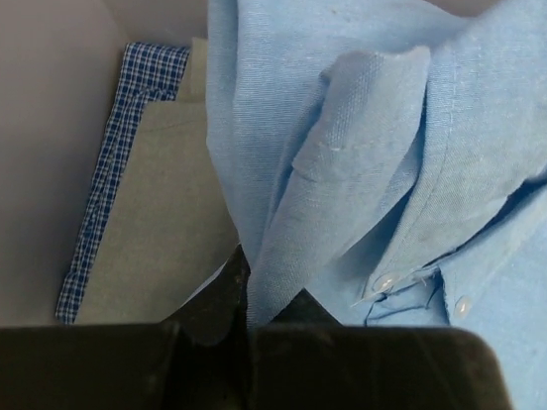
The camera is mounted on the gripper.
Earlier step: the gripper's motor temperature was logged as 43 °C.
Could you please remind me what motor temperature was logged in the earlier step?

The logged motor temperature was 43 °C.

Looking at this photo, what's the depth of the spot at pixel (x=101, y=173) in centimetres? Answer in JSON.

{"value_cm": 25.7}

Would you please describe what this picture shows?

A dark gripper is at a light blue buttoned garment, with a grey-green cloth and a blue checked cloth lying beside a pale wall or panel.

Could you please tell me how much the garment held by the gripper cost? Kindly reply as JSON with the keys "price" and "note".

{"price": null, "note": "The garment's price can't be told from the photo."}

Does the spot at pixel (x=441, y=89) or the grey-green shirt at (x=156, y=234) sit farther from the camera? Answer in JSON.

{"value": "grey-green shirt at (x=156, y=234)"}

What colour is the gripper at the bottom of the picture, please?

Black or very dark

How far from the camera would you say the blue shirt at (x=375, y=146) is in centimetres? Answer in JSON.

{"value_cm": 7.9}

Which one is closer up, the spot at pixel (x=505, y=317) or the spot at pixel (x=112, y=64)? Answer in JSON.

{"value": "spot at pixel (x=505, y=317)"}

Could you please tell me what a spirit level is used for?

A spirit level is used to check whether a surface is perfectly horizontal or vertical.

